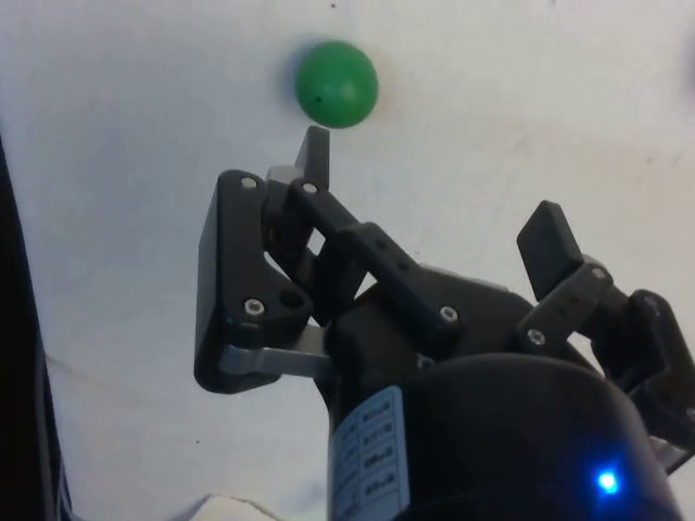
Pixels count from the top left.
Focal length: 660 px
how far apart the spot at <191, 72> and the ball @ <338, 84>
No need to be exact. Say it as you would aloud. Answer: nine centimetres
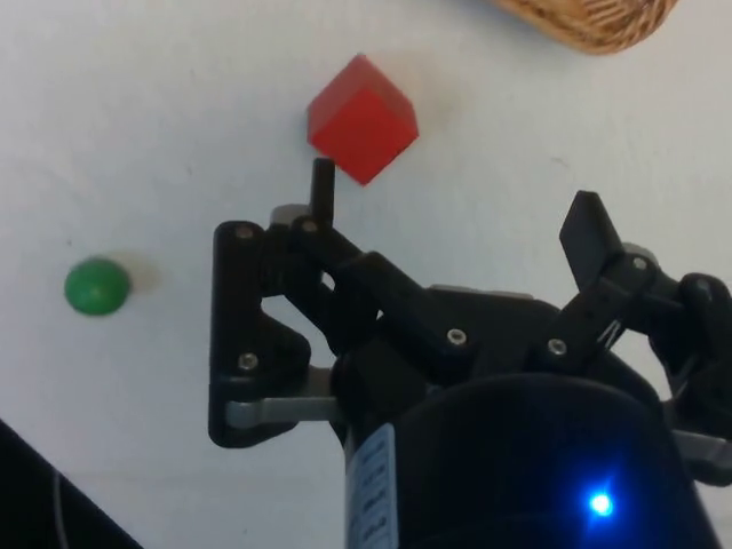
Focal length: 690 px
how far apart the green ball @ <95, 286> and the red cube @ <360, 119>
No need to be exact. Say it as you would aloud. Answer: twenty-three centimetres
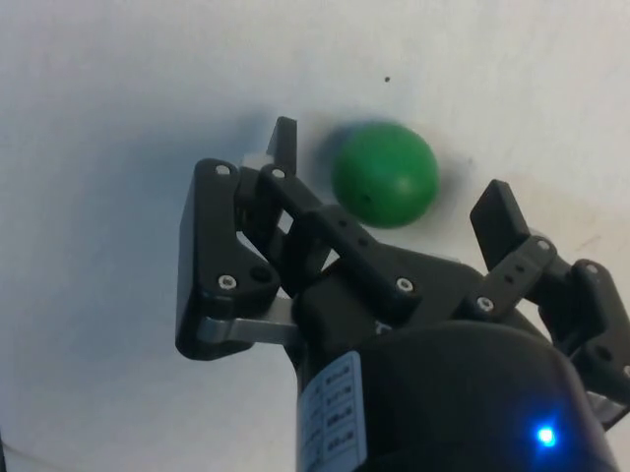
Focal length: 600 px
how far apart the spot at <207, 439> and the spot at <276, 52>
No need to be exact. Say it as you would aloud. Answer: twenty-eight centimetres
